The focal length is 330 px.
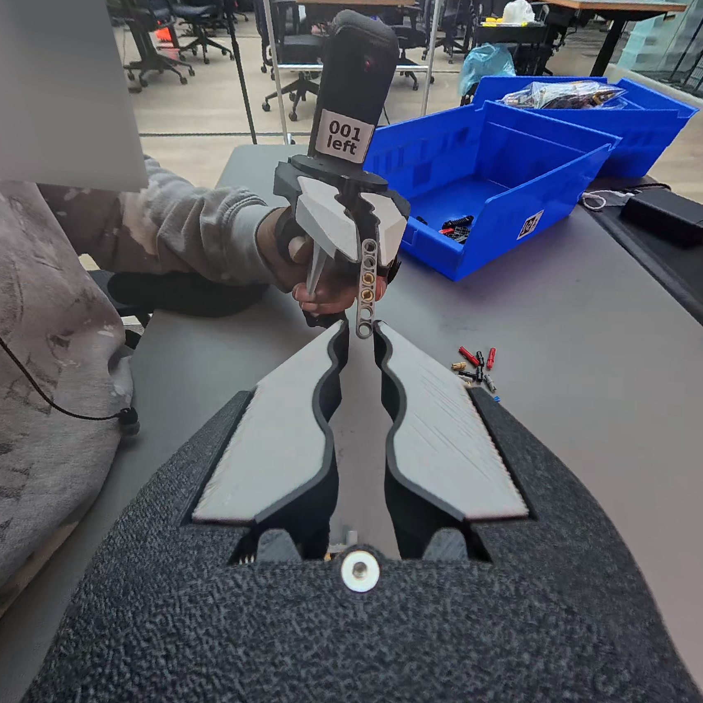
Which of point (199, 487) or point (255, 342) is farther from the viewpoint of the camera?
point (255, 342)

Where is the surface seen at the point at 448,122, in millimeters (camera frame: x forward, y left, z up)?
(486, -144, 334)

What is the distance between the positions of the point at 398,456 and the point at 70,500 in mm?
236

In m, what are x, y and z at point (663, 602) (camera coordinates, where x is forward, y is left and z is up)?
(0.187, -0.187, -0.150)

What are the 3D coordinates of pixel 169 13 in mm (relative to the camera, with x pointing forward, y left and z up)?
(3461, 1792, 3359)

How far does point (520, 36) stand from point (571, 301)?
247.4cm

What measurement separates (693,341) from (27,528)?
0.55 m

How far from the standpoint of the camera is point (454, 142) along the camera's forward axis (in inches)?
20.24

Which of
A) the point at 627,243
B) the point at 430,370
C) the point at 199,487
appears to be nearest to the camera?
the point at 199,487

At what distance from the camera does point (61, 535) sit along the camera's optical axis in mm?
213

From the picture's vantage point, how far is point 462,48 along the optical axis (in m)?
4.40

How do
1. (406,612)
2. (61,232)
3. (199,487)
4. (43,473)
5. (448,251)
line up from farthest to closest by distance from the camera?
(448,251), (61,232), (43,473), (199,487), (406,612)

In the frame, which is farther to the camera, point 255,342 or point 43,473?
point 255,342

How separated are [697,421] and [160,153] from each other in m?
3.19

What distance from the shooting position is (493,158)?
54.4cm

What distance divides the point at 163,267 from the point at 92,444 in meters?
0.20

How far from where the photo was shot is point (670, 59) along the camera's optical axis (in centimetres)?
394.3

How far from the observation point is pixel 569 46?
4.35 meters

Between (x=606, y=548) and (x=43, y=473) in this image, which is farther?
(x=43, y=473)

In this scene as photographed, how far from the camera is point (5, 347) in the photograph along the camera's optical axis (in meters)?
0.20

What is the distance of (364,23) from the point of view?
201mm

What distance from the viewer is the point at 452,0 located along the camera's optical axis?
4181 millimetres

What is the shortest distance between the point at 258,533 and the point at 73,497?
22.1cm
